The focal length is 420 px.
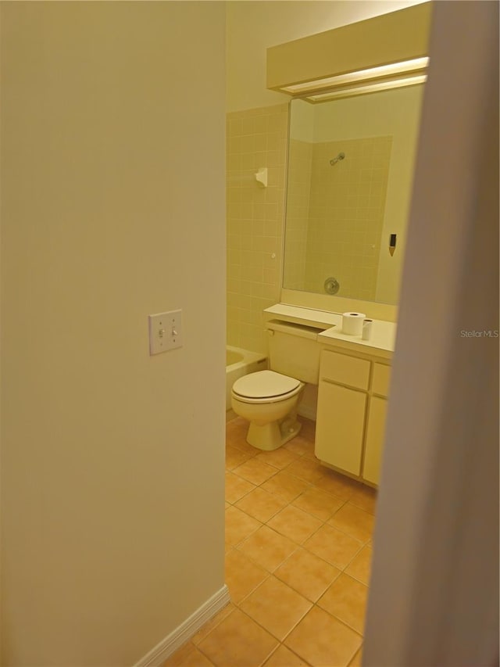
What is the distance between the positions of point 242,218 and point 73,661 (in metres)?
2.59

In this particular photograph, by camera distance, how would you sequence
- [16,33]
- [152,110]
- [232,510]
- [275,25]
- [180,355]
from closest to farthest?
[16,33]
[152,110]
[180,355]
[232,510]
[275,25]

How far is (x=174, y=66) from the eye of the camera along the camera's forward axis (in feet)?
3.29

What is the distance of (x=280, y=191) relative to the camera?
9.04 feet

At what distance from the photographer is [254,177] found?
9.36 ft

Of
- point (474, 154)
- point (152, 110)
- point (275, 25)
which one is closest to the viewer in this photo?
point (474, 154)

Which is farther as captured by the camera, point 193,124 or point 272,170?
point 272,170

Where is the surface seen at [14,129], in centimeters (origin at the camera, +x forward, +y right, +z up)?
(76, -43, 37)

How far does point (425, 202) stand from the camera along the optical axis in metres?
0.33

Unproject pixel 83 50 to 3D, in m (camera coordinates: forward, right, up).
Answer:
(0.83, -0.33, 0.57)

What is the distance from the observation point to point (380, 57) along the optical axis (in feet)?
6.33

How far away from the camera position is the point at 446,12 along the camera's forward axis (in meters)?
0.30

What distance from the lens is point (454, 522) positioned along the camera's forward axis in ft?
1.23

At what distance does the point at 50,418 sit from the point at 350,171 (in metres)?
2.27

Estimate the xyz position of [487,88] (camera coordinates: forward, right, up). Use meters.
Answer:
(0.30, 0.17, 0.17)

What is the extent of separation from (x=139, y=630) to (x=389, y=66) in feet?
8.23

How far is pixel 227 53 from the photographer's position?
2873 millimetres

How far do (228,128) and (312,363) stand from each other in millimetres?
1763

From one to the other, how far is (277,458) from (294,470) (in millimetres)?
152

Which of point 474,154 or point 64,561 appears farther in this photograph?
point 64,561

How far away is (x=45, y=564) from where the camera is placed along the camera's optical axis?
0.98m

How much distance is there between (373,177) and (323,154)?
15.4 inches

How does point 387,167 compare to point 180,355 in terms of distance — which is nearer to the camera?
point 180,355
